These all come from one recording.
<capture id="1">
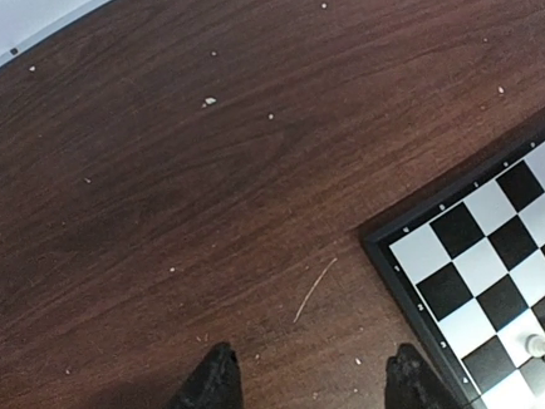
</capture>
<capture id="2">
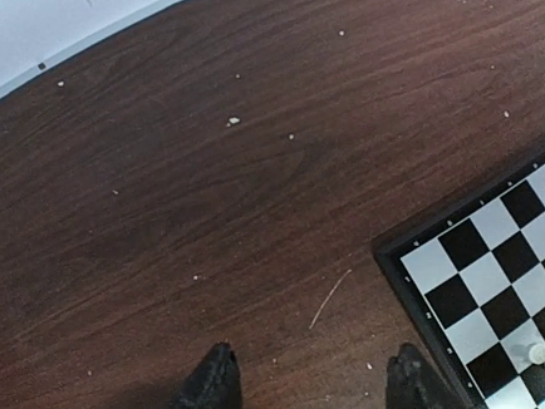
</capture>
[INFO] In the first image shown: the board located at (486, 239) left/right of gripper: right
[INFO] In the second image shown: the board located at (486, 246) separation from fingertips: 25.0 centimetres
